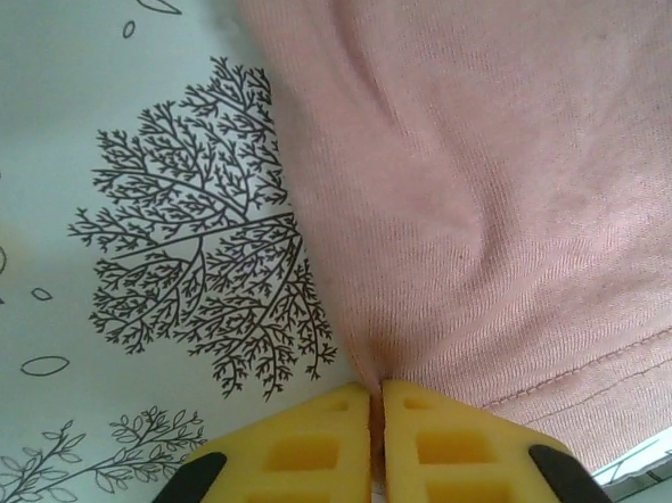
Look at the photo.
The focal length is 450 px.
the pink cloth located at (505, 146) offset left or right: Right by 1.0 inches
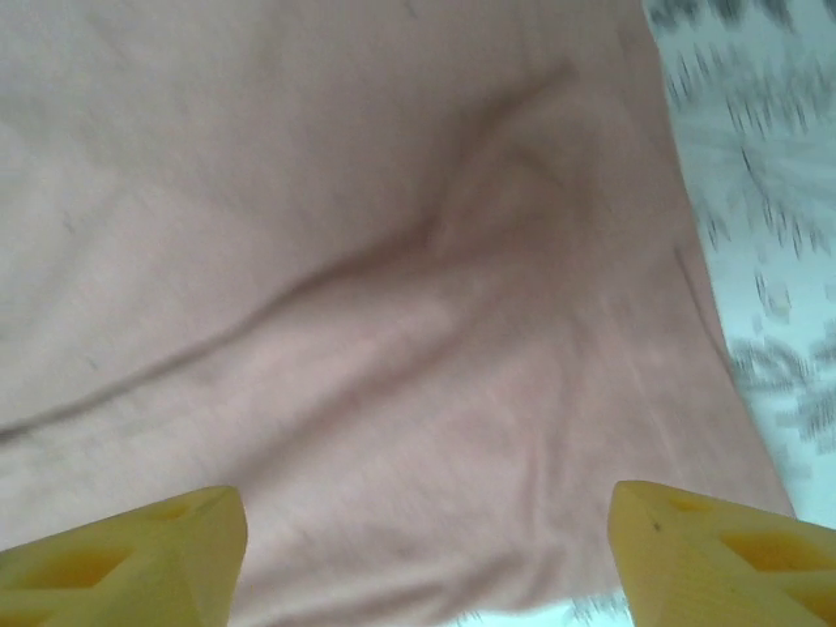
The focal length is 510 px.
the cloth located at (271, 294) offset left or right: Left by 2.1 inches
